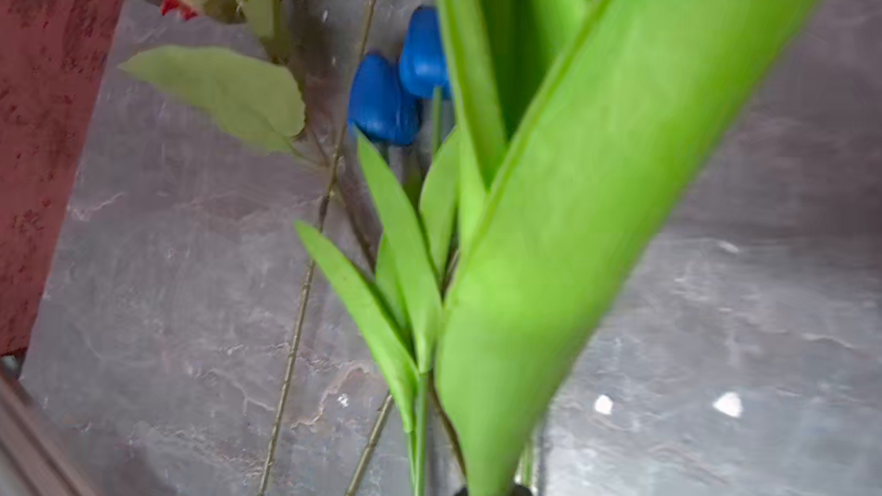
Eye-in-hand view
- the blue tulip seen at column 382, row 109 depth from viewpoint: 10 in
